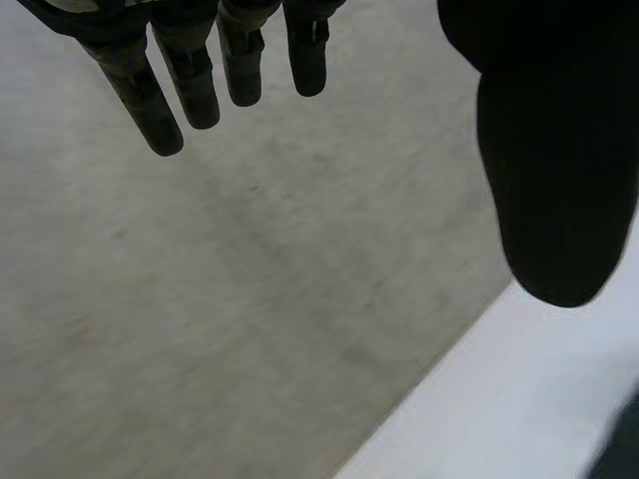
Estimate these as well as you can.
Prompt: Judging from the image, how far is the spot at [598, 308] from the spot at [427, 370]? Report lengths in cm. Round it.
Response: Best guess: 28 cm.

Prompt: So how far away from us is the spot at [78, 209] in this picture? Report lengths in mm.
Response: The spot at [78, 209] sits about 581 mm away.

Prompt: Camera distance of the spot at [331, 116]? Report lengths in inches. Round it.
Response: That's 28 in.

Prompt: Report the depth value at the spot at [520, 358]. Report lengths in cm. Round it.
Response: I'd estimate 50 cm.

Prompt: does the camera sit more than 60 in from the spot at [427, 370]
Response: no

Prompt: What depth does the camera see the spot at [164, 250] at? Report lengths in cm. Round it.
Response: Roughly 60 cm.

